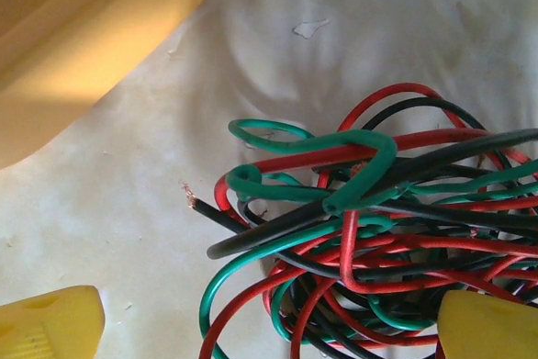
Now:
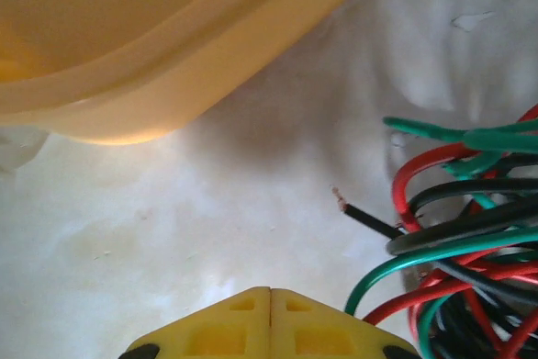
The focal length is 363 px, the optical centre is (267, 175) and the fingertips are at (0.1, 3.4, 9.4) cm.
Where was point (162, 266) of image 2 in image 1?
[32, 290]
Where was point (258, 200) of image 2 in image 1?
[124, 213]
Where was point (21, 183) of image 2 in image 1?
out of view
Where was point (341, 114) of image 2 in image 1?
[197, 123]
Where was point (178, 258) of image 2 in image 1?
[48, 280]
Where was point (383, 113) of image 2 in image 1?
[235, 118]
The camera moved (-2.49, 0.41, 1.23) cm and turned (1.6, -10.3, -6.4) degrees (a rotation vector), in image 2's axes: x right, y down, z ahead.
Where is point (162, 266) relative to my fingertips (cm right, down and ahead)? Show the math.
In image 1: (32, 290)
Lens distortion: small
Corrected for the turn = (32, 290) rotated by (-1.6, 10.3, 6.4) degrees = (104, 269)
Parallax in x = 104 − 162 = -58 px
Pixels from centre = 104 − 267 = -163 px
Depth = (focal length × move right − pixels from centre × move ahead) ÷ parallax = (363 × (-2.49) − (-163) × 1.23) ÷ (-58) = (-903.87 − (-200.49)) ÷ (-58) = -703.38 ÷ (-58) = 12.1 cm
Right of the camera = (x − centre x) × depth ÷ focal length = (162 − 267) × 12.1 ÷ 363 = -3.5 cm
Down from the camera = (y − centre y) × depth ÷ focal length = (266 − 175) × 12.1 ÷ 363 = 3.0 cm
Offset = (right, down, depth) − fingertips = (-3.5, 3.0, 12.1) − (0.1, 3.4, 9.4) = (-3.6, -0.4, 2.7) cm
Between the fingers? no
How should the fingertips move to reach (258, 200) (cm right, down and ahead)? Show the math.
In image 1: (124, 213)
Lens distortion: small
Corrected for the turn = (124, 213) rotated by (-1.6, 10.3, 6.4) degrees = (191, 209)
Parallax in x = 191 − 258 = -67 px
Pixels from centre = 191 − 267 = -76 px
Depth = (focal length × move right − pixels from centre × move ahead) ÷ parallax = (363 × (-2.49) − (-76) × 1.23) ÷ (-67) = (-903.87 − (-93.48)) ÷ (-67) = -810.39 ÷ (-67) = 12.1 cm
Right of the camera = (x − centre x) × depth ÷ focal length = (258 − 267) × 12.1 ÷ 363 = -0.3 cm
Down from the camera = (y − centre y) × depth ÷ focal length = (200 − 175) × 12.1 ÷ 363 = 0.8 cm
Offset = (right, down, depth) − fingertips = (-0.3, 0.8, 12.1) − (0.1, 3.4, 9.4) = (-0.4, -2.6, 2.7) cm
Between the fingers? no
